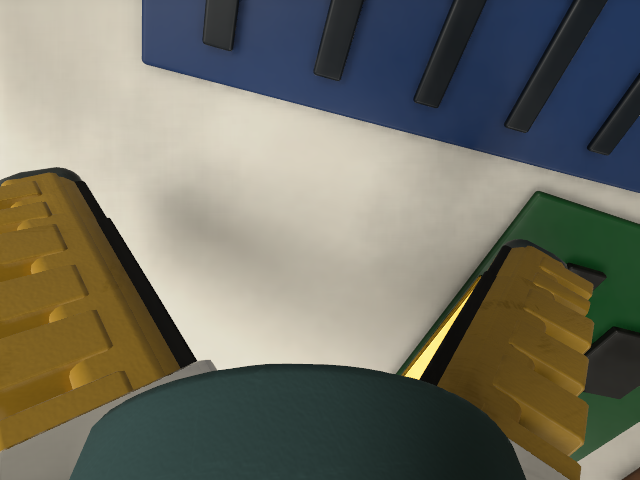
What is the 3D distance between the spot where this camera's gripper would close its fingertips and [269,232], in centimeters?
3.4

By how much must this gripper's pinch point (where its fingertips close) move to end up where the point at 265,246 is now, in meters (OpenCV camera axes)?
(-0.015, 0.000, 0.034)

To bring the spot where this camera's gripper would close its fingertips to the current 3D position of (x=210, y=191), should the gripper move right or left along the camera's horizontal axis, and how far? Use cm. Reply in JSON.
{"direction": "left", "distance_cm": 3.2}

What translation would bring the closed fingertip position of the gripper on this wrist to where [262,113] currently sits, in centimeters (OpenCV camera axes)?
(-1.2, -4.1, 0.3)

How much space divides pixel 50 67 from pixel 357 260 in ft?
0.38

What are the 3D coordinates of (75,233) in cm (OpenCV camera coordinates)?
(-4.9, -0.1, 8.0)

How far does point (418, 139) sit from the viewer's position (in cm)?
12.8

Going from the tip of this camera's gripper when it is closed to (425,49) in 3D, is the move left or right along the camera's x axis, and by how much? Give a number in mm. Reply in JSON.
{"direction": "right", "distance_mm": 34}

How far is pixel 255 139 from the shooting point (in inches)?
4.98

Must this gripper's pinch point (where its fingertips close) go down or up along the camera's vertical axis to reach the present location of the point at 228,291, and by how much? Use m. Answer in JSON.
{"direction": "down", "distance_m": 0.019}

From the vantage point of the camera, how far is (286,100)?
0.12m

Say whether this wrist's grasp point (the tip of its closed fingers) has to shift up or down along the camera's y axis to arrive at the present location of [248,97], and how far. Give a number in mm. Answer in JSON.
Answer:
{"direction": "up", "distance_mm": 45}

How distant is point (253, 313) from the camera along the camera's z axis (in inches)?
6.88

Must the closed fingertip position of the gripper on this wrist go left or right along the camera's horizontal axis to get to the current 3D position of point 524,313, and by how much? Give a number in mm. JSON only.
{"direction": "right", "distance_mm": 51}

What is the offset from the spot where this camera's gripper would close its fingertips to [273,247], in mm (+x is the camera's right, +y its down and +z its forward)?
(-12, 0, 35)

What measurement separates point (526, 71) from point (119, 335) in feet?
0.40

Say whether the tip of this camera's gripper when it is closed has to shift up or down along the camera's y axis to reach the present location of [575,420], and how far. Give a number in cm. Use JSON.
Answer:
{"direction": "down", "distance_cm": 2.8}

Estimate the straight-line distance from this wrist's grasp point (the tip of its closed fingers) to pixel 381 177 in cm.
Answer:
4.0

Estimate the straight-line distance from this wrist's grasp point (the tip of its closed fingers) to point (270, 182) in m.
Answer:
0.03
